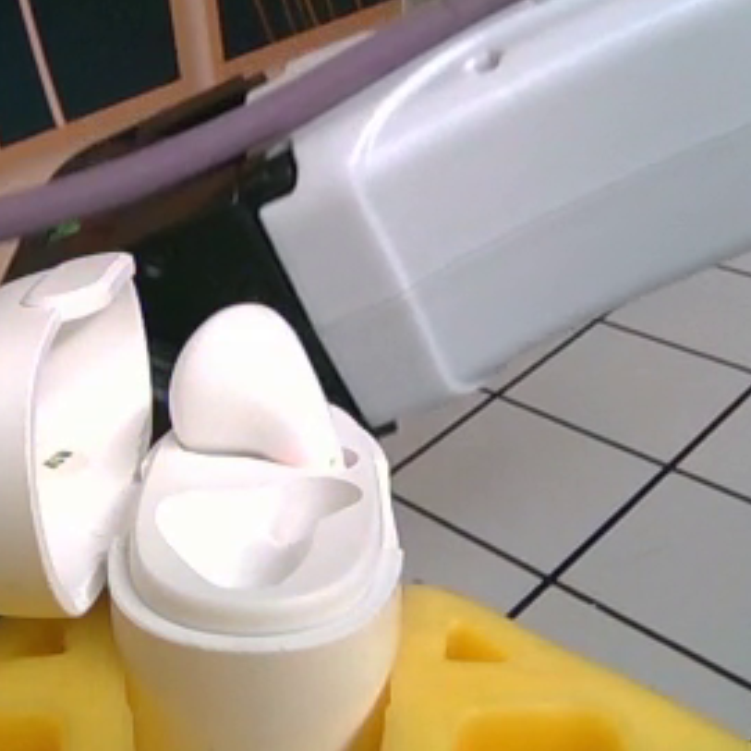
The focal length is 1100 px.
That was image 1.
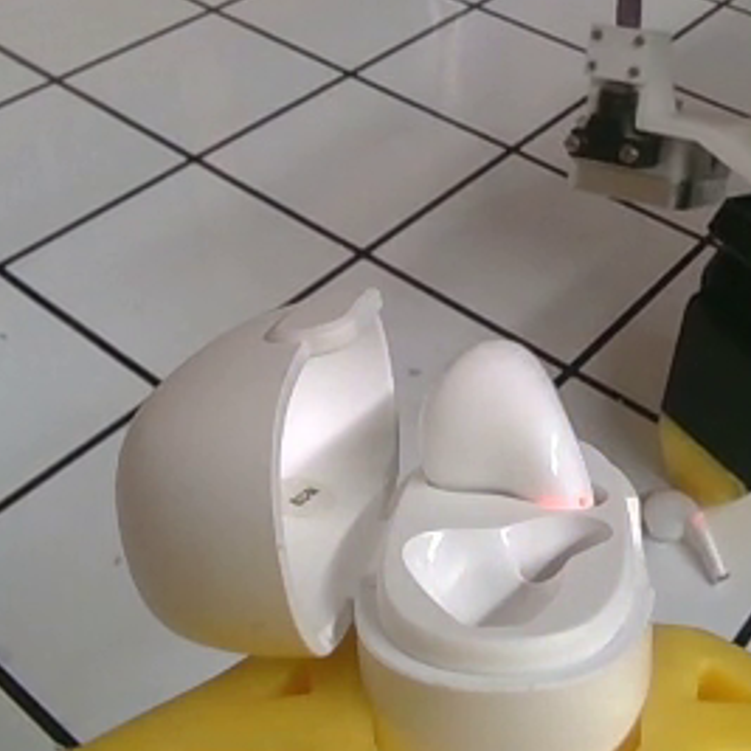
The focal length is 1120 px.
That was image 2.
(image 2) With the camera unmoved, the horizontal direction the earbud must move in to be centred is left.
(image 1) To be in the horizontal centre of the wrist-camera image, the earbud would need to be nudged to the right.
